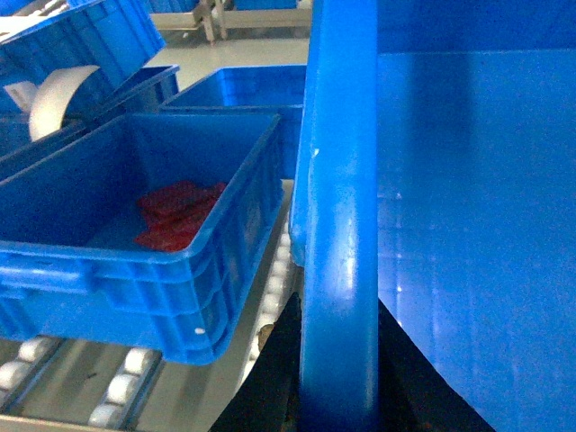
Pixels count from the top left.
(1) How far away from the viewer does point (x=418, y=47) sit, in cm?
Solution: 26.5 centimetres.
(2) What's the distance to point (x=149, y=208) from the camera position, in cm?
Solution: 65.1 centimetres.
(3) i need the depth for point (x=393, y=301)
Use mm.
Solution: 229 millimetres.
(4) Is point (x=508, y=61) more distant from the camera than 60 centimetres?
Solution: No.
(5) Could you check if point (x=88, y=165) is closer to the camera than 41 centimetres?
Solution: No.
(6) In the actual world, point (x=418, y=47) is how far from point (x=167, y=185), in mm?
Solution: 621 millimetres.
